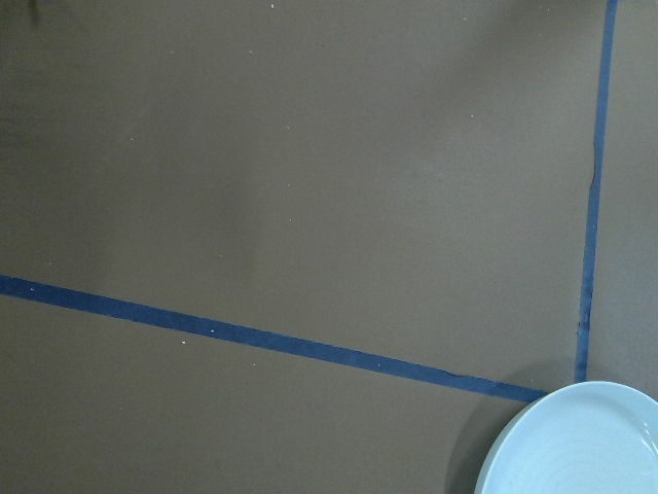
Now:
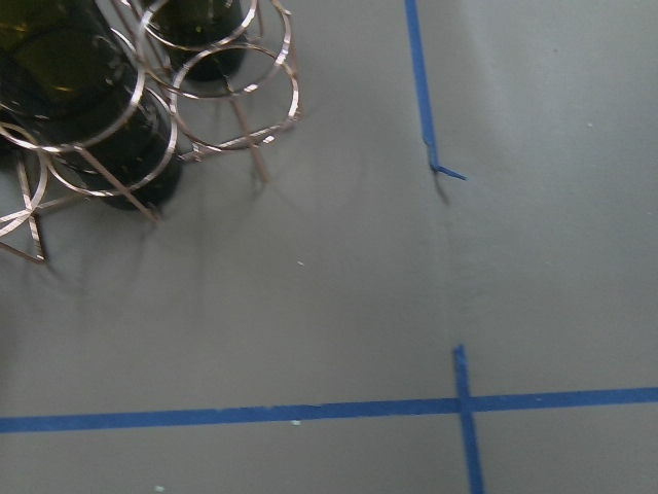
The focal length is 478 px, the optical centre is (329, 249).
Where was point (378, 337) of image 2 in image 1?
out of view
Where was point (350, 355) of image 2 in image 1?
out of view
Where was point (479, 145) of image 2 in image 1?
out of view
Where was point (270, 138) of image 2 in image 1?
out of view
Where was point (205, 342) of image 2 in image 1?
out of view
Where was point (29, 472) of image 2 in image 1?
out of view
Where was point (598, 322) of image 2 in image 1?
[155, 224]
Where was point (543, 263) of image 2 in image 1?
[119, 136]
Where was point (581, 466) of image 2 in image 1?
[44, 379]
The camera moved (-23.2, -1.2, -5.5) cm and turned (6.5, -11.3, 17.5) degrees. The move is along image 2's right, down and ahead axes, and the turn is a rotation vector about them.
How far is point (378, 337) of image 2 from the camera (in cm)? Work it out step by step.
In image 1: out of view, so can't triangulate
Depth ≈ 33.7 cm
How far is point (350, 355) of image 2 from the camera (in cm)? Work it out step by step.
In image 1: out of view, so can't triangulate
Depth ≈ 33.3 cm
